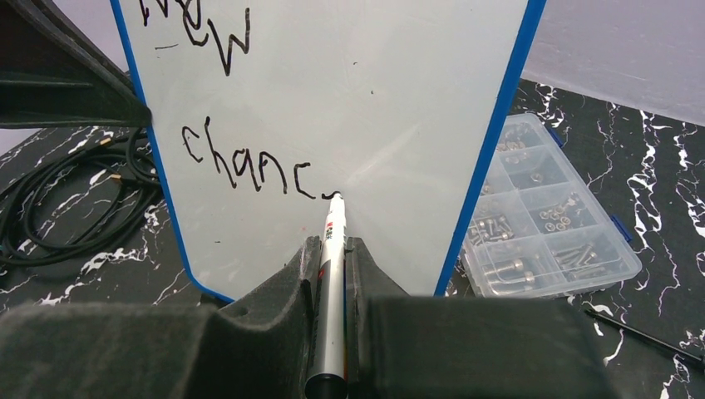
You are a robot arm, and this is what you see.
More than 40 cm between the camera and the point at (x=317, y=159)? Nope.
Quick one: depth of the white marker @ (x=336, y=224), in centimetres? About 16.4 cm from the camera.
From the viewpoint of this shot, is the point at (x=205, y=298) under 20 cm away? Nope.
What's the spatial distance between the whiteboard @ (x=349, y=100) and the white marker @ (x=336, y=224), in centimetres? 5.9 cm or so.
